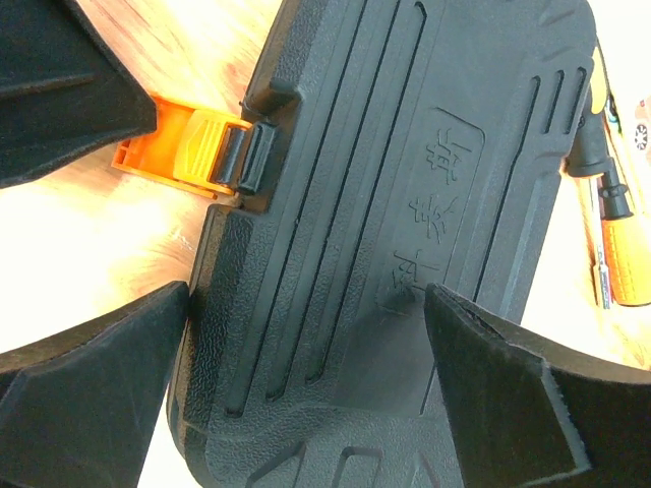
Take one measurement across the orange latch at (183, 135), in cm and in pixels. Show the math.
Real size ≈ 3.3 cm
Opposite edges: (171, 185), (191, 107)
Apparent size = sqrt((191 - 171)^2 + (185 - 107)^2) = 81 px
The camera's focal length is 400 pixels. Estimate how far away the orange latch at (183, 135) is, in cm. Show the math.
Depth = focal length * real size / apparent size = 400 * 3.3 / 81 = 16.3 cm
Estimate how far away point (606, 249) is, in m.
0.278
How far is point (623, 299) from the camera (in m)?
0.278
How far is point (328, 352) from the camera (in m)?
0.133
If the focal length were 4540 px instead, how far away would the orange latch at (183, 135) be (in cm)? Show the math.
Depth = focal length * real size / apparent size = 4540 * 3.3 / 81 = 185.0 cm
